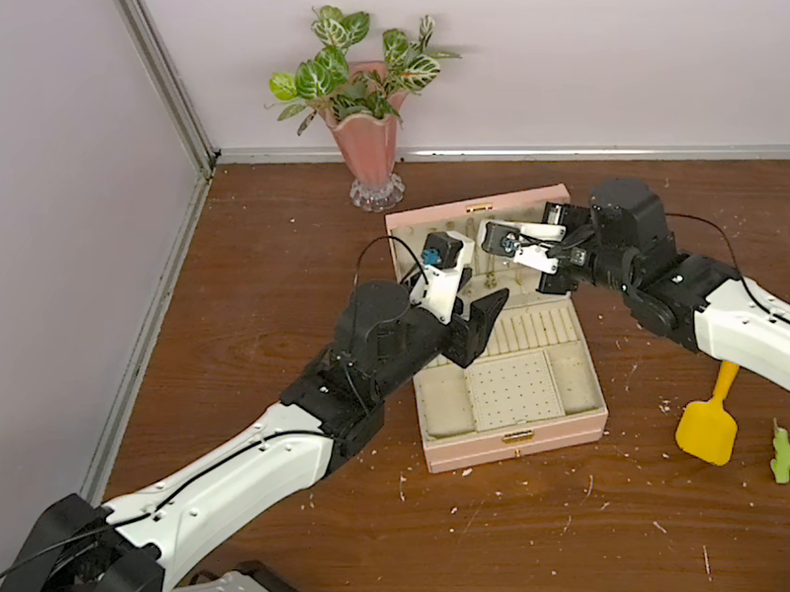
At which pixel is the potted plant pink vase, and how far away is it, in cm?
(361, 102), 103.4 cm
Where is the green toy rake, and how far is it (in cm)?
(785, 455), 88.8 cm
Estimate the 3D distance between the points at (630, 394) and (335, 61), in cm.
62.3
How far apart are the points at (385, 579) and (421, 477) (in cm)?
12.1
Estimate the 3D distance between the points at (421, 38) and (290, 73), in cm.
19.4
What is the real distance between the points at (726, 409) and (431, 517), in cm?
41.5
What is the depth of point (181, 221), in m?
1.219
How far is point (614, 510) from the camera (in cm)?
85.0
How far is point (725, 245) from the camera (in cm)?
111.4
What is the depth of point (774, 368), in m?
0.554
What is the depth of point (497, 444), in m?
0.837
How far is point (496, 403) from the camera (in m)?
0.860
